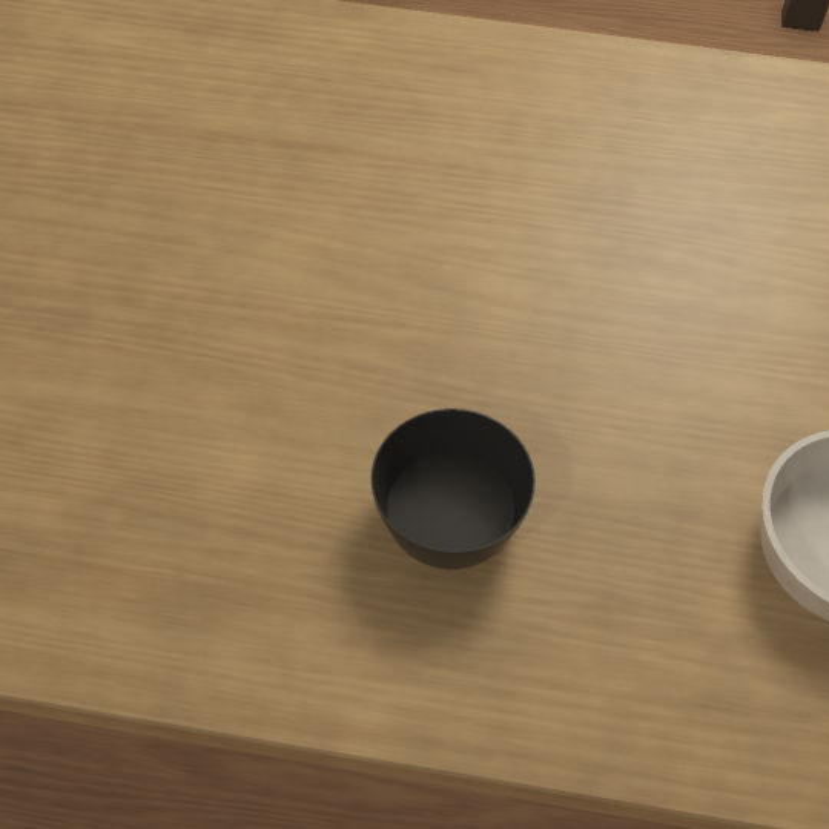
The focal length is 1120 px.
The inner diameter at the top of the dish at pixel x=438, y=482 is 0.106 m.
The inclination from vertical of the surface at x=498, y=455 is 13 deg.
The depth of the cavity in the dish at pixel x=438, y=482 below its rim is 0.043 m.
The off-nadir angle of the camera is 33 deg.
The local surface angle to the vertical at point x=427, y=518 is 90 deg.
